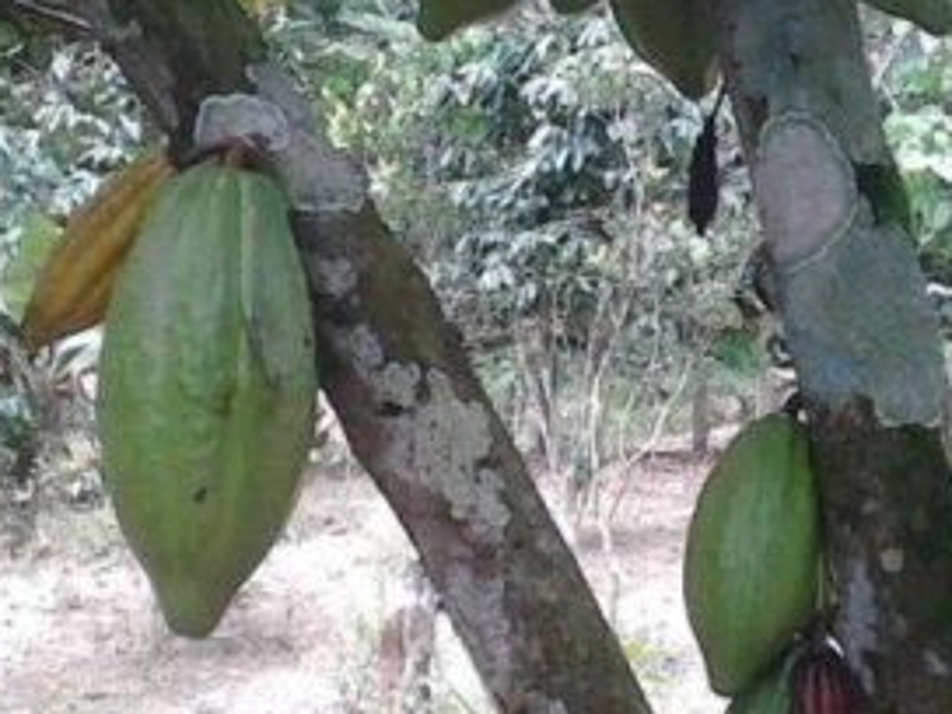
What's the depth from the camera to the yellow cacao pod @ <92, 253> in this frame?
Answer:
1.40m
